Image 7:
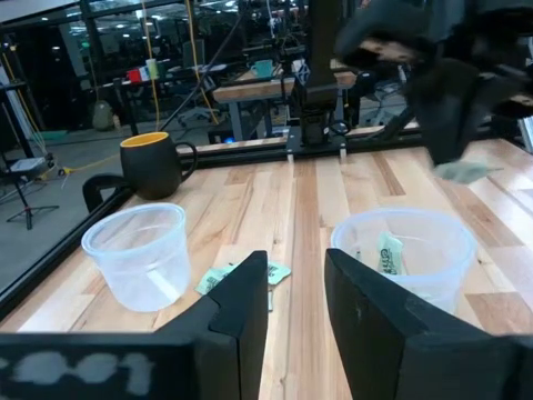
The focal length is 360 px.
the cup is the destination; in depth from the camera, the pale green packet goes farther
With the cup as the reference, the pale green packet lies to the right in the picture.
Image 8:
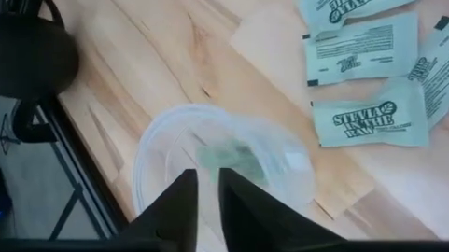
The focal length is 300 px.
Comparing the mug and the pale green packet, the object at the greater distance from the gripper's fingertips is the mug.
